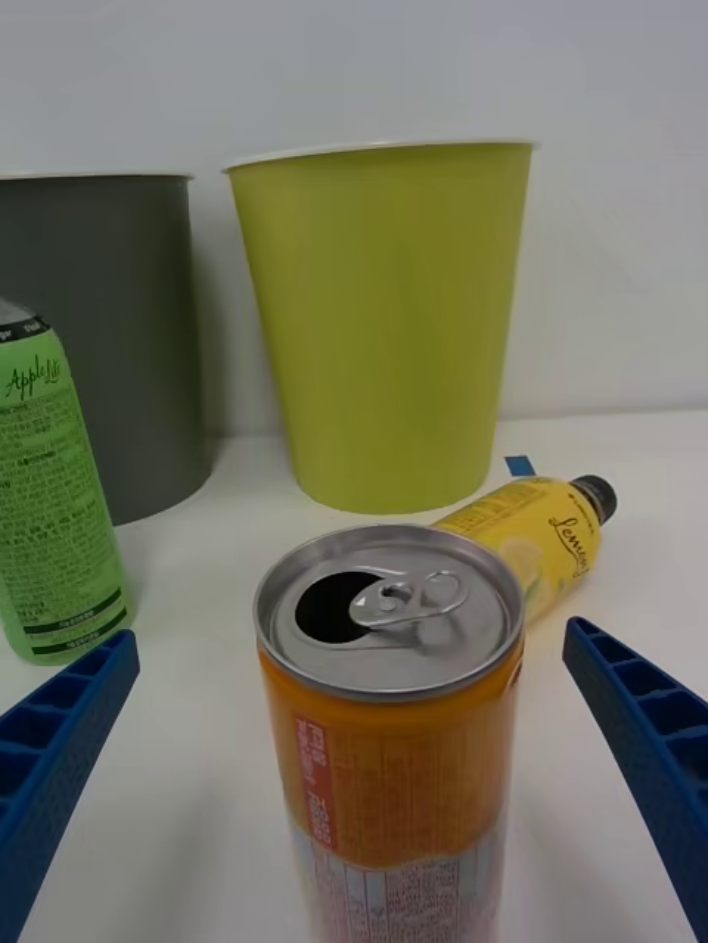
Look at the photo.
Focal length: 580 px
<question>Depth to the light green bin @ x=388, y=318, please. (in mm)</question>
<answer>338</answer>
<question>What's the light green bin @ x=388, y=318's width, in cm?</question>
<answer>16.7</answer>
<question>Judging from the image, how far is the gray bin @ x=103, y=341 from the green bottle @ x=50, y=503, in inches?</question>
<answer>5.7</answer>
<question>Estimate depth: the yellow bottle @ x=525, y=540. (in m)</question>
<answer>0.266</answer>
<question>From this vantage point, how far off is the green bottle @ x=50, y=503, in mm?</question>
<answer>259</answer>
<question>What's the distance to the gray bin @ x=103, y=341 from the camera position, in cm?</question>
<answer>36.4</answer>
